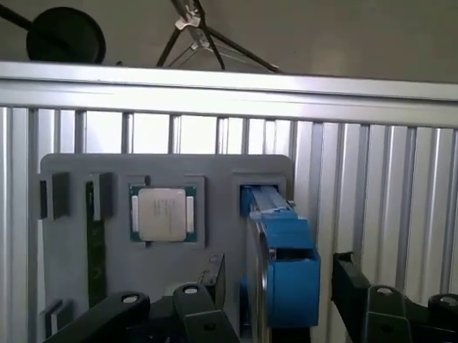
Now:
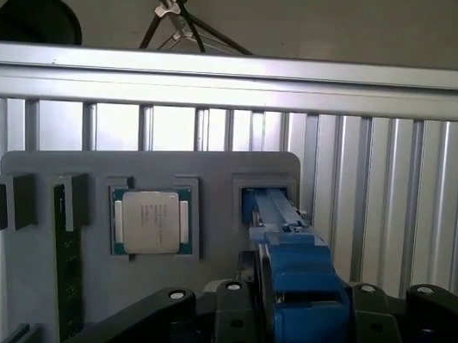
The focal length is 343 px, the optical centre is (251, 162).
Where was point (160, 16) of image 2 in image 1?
[180, 29]
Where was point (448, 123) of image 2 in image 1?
[438, 130]
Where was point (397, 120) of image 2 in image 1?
[392, 127]
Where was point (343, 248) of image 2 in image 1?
[343, 240]
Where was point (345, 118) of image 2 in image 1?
[346, 125]
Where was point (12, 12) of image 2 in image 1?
[43, 26]
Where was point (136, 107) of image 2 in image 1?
[167, 116]
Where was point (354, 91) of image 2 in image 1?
[353, 102]
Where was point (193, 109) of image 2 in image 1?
[214, 118]
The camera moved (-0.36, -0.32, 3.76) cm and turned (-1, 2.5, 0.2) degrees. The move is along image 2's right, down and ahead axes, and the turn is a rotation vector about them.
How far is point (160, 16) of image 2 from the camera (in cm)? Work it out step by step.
In image 1: (180, 29)
Lens distortion: small
Without the rotation = (180, 29) rotated by (1, -2.5, -0.2) degrees = (163, 21)
Shift in y = 21 - 16 = 5 px, too small to triangulate
Depth: about 73.5 cm
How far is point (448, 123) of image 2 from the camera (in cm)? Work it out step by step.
In image 1: (438, 130)
Lens distortion: small
Without the rotation = (438, 130) rotated by (1, -2.5, -0.2) degrees = (419, 124)
Shift in x = 419 - 448 = -29 px
Pixels from centre = 419 - 251 = 168 px
Depth = (focal length * move right - pixels from centre * move ahead) / shift = (343 * (-0.36) - 168 * 3.76) / (-29) = (-123.48 - 631.68) / (-29) = -755.16 / (-29) = 26.0 cm
